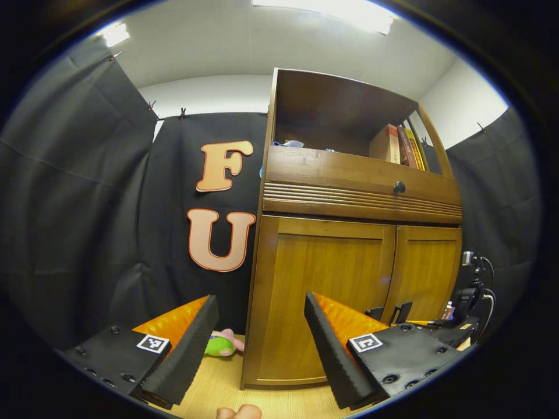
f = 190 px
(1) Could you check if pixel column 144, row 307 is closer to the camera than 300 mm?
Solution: no
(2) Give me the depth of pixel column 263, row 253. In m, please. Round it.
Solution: About 0.31 m from the camera.
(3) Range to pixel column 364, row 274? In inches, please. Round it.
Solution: Close to 13 in.
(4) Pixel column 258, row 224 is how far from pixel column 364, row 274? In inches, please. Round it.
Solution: It's about 9 in.
